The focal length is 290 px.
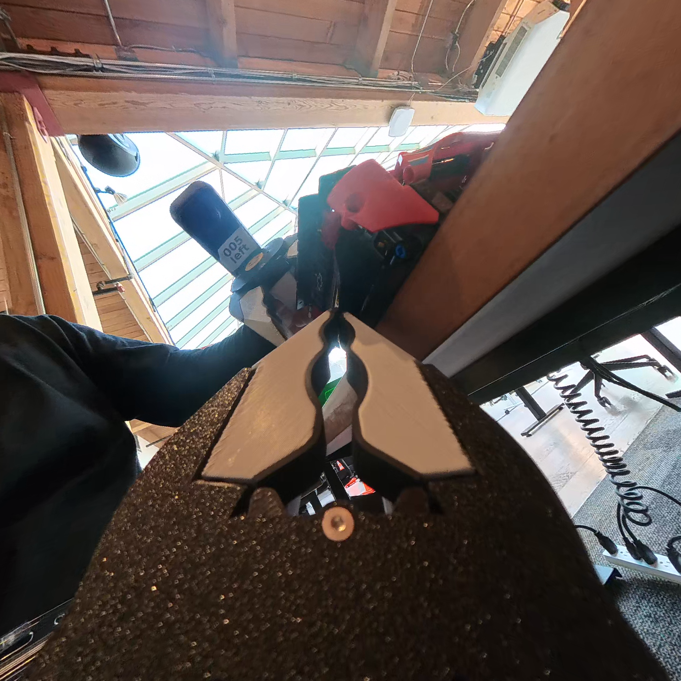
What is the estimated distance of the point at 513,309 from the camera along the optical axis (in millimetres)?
108

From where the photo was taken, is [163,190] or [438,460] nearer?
[438,460]

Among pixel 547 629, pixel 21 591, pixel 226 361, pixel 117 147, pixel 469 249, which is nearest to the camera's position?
pixel 547 629

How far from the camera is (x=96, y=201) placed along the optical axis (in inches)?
96.18

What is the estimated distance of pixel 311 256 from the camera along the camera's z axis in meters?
0.143

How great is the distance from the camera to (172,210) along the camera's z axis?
23.9cm

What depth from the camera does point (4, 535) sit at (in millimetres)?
210

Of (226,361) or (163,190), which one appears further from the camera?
(163,190)

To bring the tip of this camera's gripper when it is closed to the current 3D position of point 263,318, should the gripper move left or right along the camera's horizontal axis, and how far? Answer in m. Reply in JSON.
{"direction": "left", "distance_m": 0.056}

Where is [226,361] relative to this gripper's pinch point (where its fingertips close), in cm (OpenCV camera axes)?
(-16.5, 4.5, 26.2)

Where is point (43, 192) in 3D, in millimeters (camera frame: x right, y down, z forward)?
(-1208, -604, 1162)

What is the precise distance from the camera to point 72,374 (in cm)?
33.4

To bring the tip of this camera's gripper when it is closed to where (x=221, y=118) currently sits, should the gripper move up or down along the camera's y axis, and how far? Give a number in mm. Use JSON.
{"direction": "up", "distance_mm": 1497}

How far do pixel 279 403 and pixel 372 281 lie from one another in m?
0.074

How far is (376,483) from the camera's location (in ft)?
0.240

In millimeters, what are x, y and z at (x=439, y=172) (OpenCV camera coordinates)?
(40, -67, 115)

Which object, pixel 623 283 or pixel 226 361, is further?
pixel 226 361

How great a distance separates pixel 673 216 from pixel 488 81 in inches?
147.36

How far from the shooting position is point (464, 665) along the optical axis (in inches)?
1.47

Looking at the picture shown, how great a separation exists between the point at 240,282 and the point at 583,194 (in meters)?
0.266

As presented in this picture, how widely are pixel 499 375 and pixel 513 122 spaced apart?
21.6 cm

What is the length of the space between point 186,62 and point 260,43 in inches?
25.28

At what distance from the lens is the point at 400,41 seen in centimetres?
267.6

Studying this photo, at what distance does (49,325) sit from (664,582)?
1.332m

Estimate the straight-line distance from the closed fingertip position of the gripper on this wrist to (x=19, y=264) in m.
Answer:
1.395

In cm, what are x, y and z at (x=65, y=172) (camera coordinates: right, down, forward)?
(-187.5, -114.4, 195.0)

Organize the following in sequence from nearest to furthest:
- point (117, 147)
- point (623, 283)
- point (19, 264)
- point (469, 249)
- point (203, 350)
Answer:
point (469, 249) < point (623, 283) < point (203, 350) < point (19, 264) < point (117, 147)
